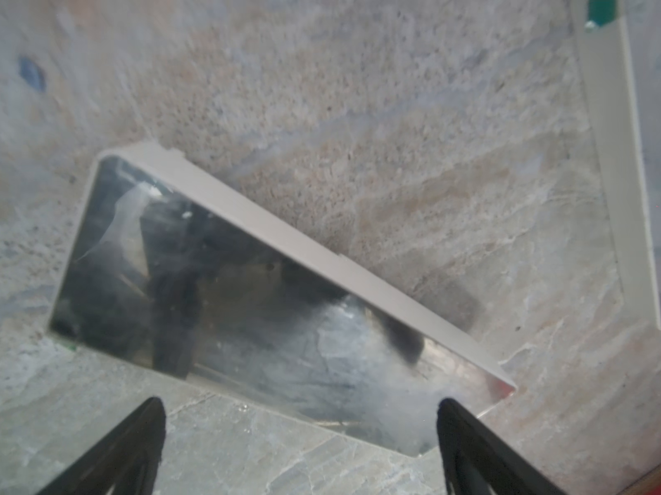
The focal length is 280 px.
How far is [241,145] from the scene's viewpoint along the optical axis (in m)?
0.085

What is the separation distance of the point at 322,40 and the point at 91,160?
7.5 cm

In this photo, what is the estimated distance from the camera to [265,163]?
8.9cm

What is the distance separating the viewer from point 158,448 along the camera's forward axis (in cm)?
8.6

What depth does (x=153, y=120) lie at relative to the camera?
76 mm

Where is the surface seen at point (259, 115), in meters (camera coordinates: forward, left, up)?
(0.083, 0.022, 0.038)

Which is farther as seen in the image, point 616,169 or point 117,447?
point 616,169

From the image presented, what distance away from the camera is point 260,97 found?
0.269 ft

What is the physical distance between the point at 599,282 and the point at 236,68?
0.190 meters

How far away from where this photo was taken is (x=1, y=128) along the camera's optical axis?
0.218ft

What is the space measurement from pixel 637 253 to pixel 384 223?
0.137 metres

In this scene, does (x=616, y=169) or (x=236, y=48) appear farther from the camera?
(x=616, y=169)

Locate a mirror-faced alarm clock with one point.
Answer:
[260, 309]

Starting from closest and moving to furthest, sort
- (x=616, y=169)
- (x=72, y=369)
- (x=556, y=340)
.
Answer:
(x=72, y=369) < (x=616, y=169) < (x=556, y=340)

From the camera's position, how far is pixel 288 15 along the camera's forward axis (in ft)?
0.254

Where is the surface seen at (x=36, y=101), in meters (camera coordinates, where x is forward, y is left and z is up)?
(0.067, 0.078, 0.036)

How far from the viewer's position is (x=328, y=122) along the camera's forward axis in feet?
0.295
